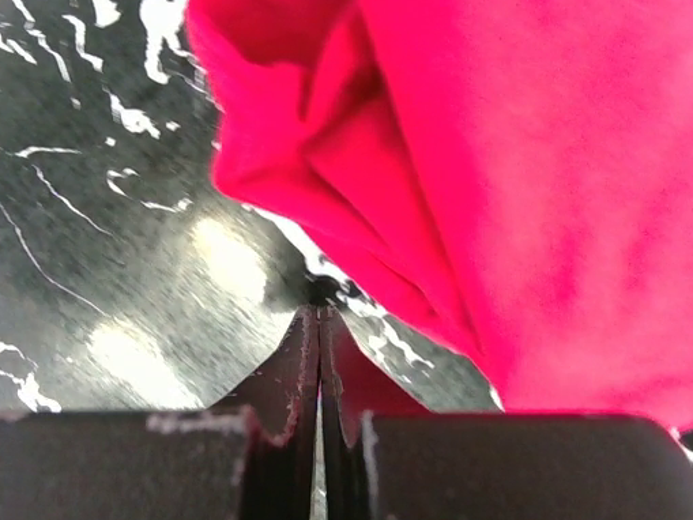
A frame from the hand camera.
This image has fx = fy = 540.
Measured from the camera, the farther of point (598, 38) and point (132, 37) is point (132, 37).
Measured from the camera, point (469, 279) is 12.2 centimeters away.
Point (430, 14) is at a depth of 10.0 centimeters.
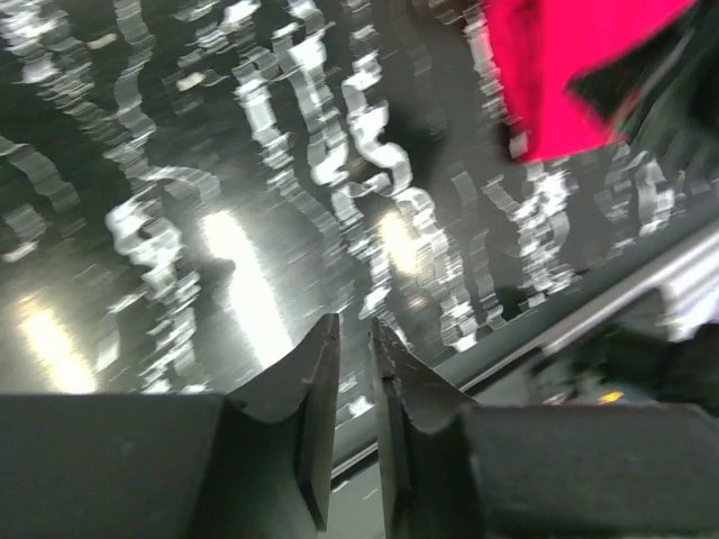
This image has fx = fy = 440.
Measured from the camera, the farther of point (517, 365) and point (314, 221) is point (517, 365).
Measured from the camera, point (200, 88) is 26.7 centimeters away.
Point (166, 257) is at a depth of 26.8 centimeters.
